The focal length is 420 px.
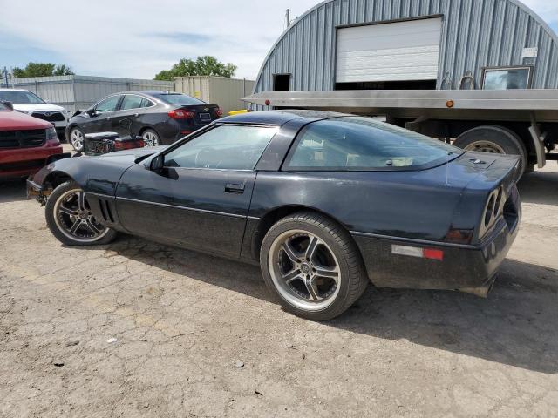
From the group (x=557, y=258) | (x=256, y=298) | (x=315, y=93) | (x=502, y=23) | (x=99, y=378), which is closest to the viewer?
(x=99, y=378)

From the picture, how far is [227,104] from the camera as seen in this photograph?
2923 centimetres

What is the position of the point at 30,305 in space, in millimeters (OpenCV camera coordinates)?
(-1784, 693, 3025)

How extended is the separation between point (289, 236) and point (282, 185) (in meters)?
0.35

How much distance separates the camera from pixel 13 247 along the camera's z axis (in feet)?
13.8

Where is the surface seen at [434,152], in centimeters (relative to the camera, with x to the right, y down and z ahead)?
(111, -40, 300)

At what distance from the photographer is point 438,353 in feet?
8.09

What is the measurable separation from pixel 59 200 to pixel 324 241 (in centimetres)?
288

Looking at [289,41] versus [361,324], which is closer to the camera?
[361,324]

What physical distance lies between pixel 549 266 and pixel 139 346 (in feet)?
11.3

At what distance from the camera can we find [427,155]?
2.91m

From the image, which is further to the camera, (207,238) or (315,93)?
(315,93)

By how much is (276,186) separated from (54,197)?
8.33 ft

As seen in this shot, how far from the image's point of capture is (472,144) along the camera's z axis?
677cm

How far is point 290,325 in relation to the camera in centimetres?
279

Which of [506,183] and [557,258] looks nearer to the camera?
[506,183]

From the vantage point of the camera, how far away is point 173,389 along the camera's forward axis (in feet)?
7.11

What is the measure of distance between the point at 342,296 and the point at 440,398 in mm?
793

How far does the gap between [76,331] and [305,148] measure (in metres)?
1.93

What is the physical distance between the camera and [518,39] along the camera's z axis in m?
10.5

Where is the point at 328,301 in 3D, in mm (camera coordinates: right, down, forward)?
(320, 603, 2734)

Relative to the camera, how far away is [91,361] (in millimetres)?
2391

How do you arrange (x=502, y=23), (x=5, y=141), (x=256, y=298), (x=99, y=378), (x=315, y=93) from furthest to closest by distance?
(x=502, y=23)
(x=315, y=93)
(x=5, y=141)
(x=256, y=298)
(x=99, y=378)
